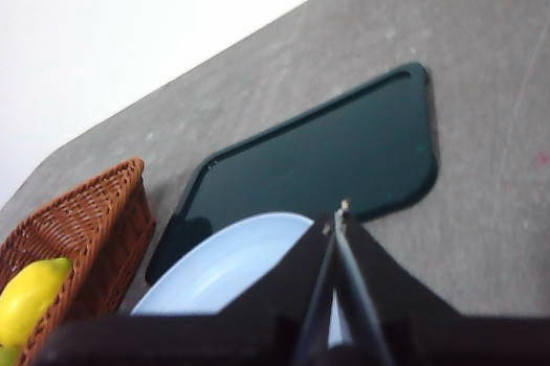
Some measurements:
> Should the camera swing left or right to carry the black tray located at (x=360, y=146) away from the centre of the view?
Left.
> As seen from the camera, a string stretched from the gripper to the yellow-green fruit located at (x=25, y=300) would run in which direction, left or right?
Left.
